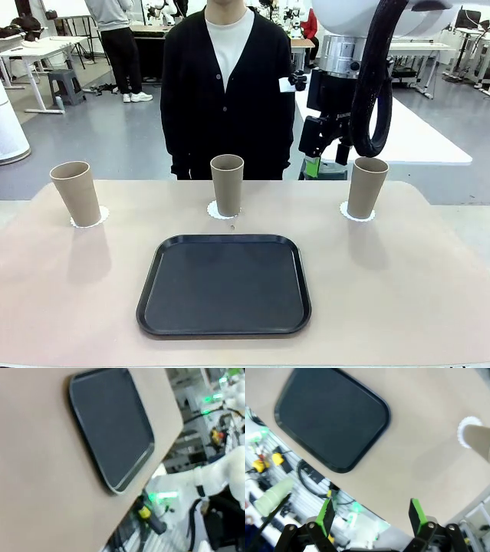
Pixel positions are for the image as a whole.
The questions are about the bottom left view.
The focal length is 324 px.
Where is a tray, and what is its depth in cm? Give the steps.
Location: (112, 424)
Opposite edges: (91, 369), (134, 476)
Size in pixels = √((134 − 91)² + (476 − 369)²) = 115 px
Physical size ≈ 26.1 cm
Distance = focal length × physical size / size in pixels = 324 × 26.1 / 115 = 73.5 cm
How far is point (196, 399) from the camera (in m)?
2.92
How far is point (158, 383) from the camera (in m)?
1.14
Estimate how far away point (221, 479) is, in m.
1.11
